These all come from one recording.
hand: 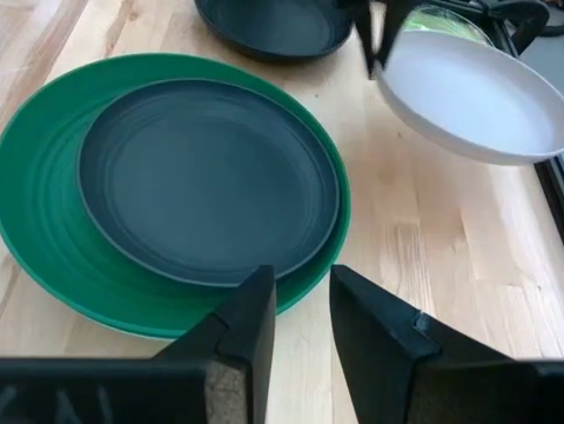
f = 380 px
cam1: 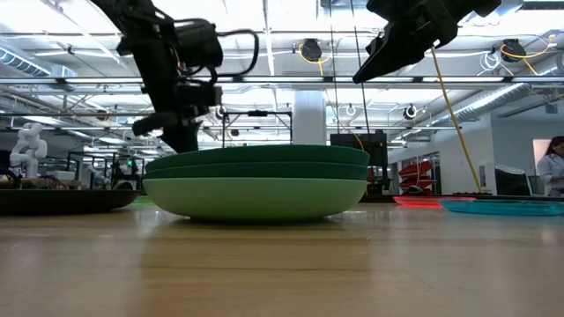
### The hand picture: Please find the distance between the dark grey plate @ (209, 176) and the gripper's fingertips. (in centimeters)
20.3 cm

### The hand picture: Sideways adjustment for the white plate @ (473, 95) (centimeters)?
right 19.4 cm

